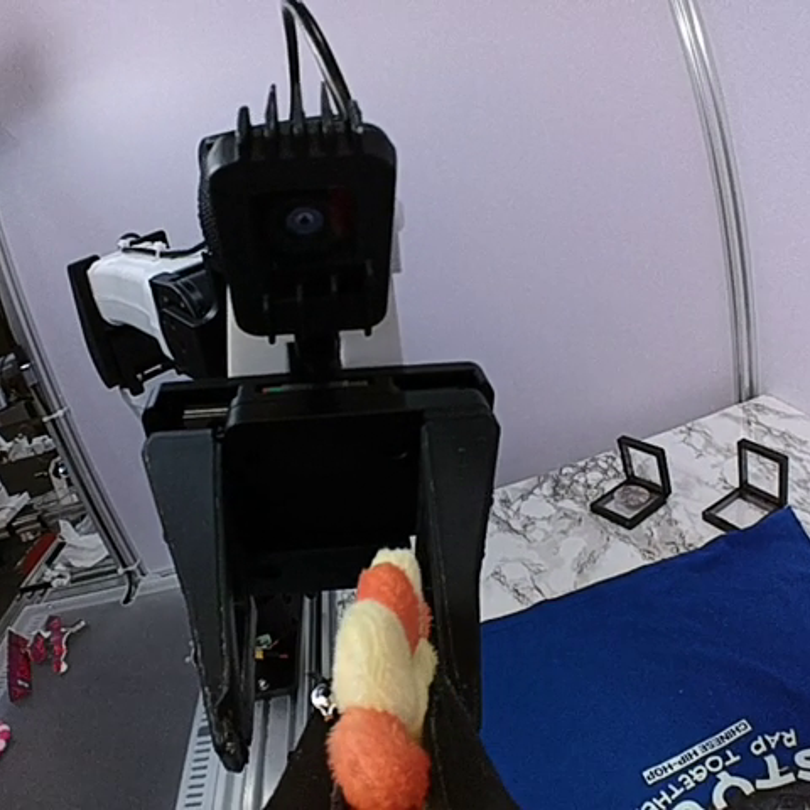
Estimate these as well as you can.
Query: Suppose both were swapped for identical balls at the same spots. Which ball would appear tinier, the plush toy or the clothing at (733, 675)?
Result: the clothing
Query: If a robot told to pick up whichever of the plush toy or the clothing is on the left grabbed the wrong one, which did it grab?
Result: the clothing
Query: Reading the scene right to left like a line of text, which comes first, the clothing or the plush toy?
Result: the clothing
